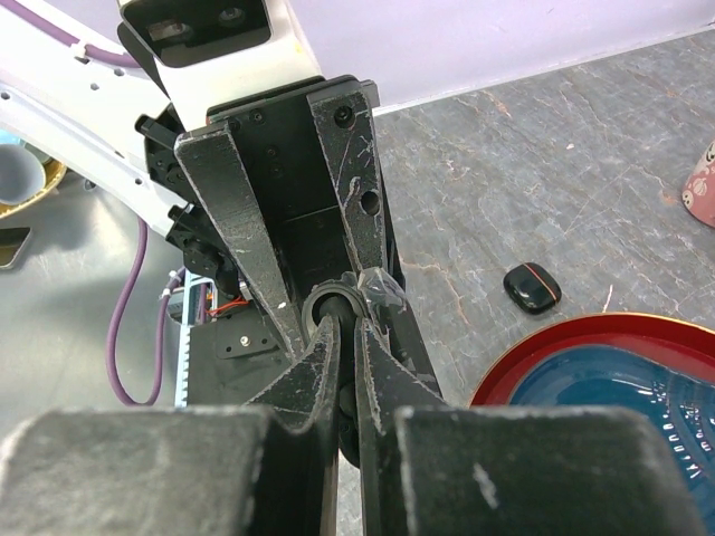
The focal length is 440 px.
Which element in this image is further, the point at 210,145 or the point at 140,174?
the point at 140,174

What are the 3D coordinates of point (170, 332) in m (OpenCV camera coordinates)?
(-0.213, 0.073, 0.500)

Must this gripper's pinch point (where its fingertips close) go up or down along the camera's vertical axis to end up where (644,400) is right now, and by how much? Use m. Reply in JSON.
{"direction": "down", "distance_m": 0.085}

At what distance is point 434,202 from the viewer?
536mm

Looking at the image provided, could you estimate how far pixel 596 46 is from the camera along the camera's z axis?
660mm

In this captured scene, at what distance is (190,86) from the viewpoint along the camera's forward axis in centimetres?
16.5

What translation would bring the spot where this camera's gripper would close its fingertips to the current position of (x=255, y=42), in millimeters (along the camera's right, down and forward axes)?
(-35, -104, 12)

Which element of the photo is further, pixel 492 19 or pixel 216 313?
pixel 492 19

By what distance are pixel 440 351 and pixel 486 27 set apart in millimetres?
490

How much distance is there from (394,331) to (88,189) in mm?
695

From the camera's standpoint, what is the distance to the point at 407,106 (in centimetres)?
64.2

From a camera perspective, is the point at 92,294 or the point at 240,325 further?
the point at 92,294

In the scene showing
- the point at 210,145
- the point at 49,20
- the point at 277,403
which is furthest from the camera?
the point at 49,20

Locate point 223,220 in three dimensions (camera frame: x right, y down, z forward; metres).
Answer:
(-0.049, -0.018, 0.163)

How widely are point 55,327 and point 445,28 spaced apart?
66.1 centimetres

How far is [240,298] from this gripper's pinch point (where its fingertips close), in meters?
0.36

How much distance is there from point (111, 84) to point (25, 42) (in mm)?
54

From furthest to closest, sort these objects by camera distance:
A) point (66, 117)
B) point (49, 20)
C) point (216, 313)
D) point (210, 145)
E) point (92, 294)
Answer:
point (92, 294)
point (216, 313)
point (66, 117)
point (49, 20)
point (210, 145)

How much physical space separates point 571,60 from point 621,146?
0.629 feet

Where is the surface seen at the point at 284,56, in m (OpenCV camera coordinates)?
(-0.027, -0.081, 0.165)

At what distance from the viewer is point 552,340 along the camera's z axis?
1.319ft

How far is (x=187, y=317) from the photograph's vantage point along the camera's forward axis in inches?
20.07

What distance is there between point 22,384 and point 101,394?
0.358 feet

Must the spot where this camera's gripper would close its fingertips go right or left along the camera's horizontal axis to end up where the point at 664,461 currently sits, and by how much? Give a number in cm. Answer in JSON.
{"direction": "right", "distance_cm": 2.5}

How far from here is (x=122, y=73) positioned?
0.28 meters

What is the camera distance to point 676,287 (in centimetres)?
42.4

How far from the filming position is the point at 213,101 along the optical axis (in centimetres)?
16.9
